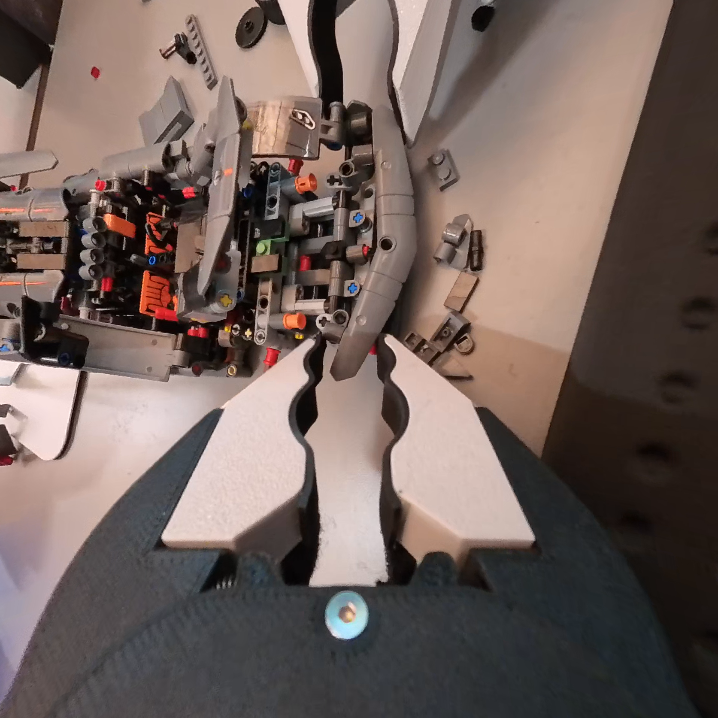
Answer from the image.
(1) Can you tell how much farther the camera is from the lego model at [187, 252] than from the smooth curved grey bumper panel at [387, 239], in mm? No need to be exact.
Solution: 23 mm
(2) Estimate depth: the matte pale table at [115, 445]. Report lengths in mm. No need to be exact.
Solution: 247 mm
(3) Relative to the dark dimpled foam mat at [674, 364], how far back does the spot at [274, 159] sit, in mm? No need to be exact.
Solution: 104 mm
(4) Does the spot at [698, 462] fall at a range of less than 70 mm from the camera? Return a boolean.
Solution: false
(5) For this image, determine the depth of the spot at [158, 414]. Report lengths in mm. No need to be exact.
Solution: 230 mm
